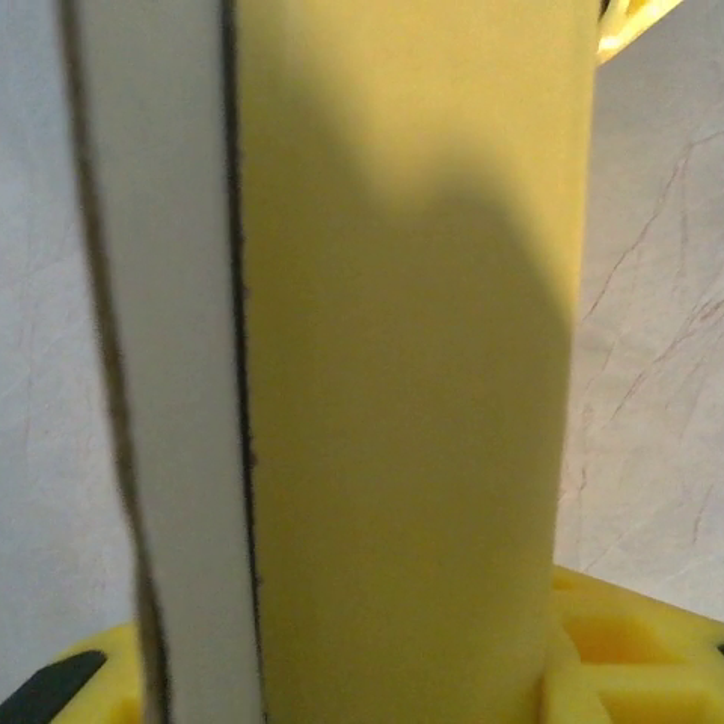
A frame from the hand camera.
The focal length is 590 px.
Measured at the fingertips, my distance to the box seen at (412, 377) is 4.9 centimeters.
